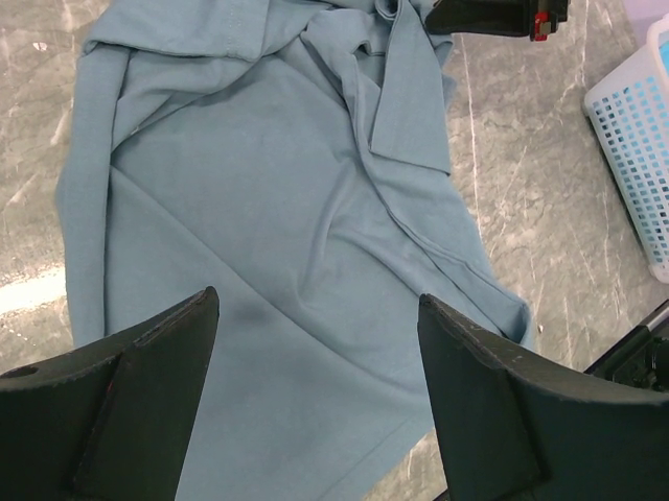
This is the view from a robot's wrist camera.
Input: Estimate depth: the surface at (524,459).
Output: 67mm
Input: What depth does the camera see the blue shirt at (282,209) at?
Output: 326mm
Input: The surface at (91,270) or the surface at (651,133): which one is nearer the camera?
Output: the surface at (91,270)
